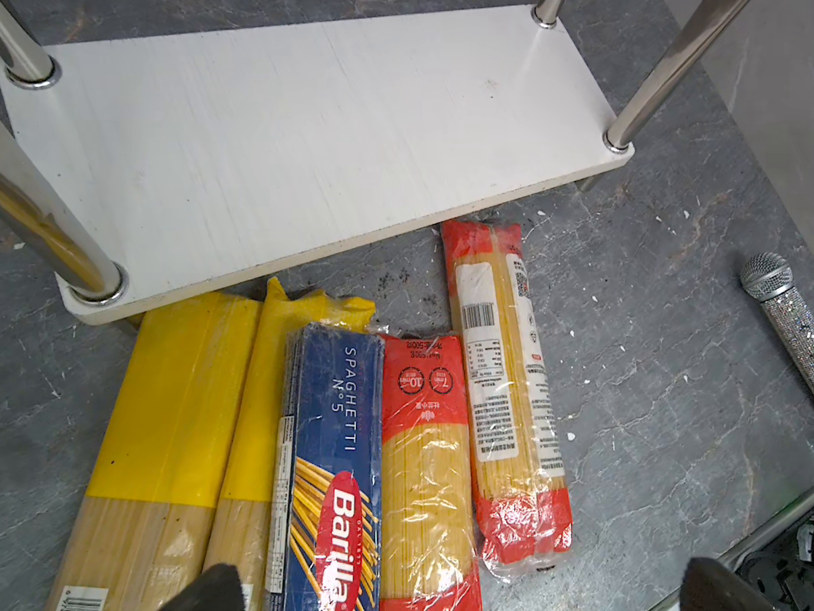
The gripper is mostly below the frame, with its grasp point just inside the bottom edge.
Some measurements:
required lateral move for the blue Barilla box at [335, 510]: Left.
gripper lateral delta to the red packet: Left: 2.4 centimetres.
TCP approach distance the red packet: 18.2 centimetres.
the blue Barilla box offset from the gripper tips along pointing direction: 15.1 centimetres.
